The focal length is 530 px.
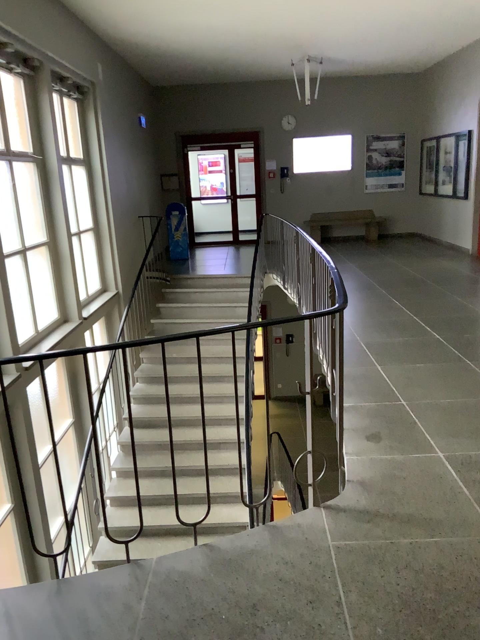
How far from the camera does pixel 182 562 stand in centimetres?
209

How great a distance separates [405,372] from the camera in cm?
399

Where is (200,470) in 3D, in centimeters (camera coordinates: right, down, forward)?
(-16, 65, 220)

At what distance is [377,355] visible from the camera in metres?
4.37

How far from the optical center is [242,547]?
85.7 inches

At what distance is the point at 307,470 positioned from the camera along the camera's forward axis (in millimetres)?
2451

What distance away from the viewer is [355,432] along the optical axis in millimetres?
3100

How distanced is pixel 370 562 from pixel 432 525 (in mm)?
375

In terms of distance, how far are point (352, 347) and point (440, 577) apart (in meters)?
2.69

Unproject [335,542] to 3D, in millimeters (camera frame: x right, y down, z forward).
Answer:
(394, 942, 2178)

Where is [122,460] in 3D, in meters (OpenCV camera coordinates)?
(-0.46, 0.58, 2.08)

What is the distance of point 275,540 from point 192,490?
0.40 metres

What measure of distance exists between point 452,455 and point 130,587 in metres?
1.76

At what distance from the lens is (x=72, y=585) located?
6.59 ft

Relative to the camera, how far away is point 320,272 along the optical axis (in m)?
4.01

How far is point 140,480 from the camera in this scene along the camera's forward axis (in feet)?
6.92
